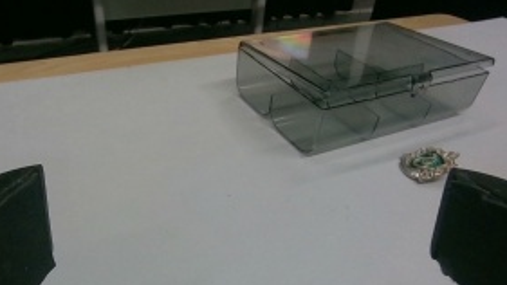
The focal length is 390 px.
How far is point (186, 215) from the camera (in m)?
0.247
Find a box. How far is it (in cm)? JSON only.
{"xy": [359, 87], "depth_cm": 27.9}
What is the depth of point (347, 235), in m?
0.238
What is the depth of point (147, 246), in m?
0.225
